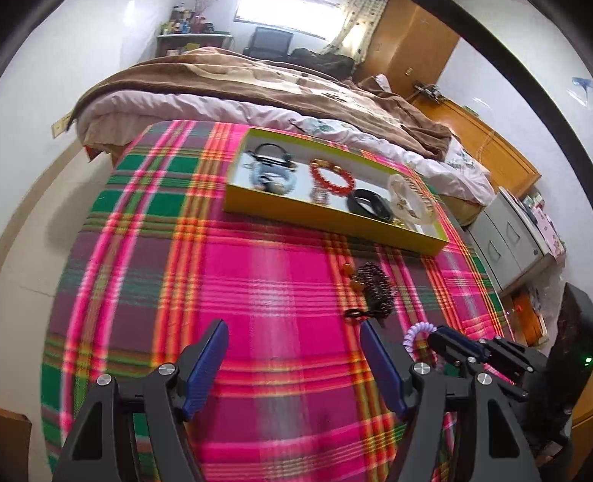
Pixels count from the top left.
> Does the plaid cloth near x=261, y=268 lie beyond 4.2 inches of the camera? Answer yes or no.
Yes.
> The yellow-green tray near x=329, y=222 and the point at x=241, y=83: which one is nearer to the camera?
It looks like the yellow-green tray near x=329, y=222 is nearer.
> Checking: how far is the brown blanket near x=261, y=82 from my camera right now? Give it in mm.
Around 829 millimetres.
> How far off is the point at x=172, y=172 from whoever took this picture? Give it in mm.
It's about 240 millimetres away.
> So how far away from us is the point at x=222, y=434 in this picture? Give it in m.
Estimated at 0.100 metres.
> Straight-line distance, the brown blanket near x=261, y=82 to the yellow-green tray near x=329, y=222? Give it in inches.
~36.1 inches
